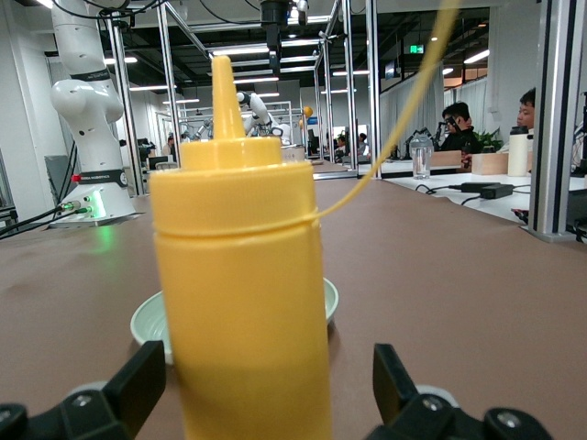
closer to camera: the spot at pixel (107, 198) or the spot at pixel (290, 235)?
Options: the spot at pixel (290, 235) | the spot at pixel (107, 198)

the spot at pixel (290, 235)

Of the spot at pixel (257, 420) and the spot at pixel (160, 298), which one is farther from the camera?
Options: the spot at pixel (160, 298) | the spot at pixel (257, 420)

the spot at pixel (160, 298)

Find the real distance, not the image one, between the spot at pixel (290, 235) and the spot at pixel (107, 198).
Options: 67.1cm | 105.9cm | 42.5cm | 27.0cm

105.9cm

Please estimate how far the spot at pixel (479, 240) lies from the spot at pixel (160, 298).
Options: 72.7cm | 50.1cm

50.1cm

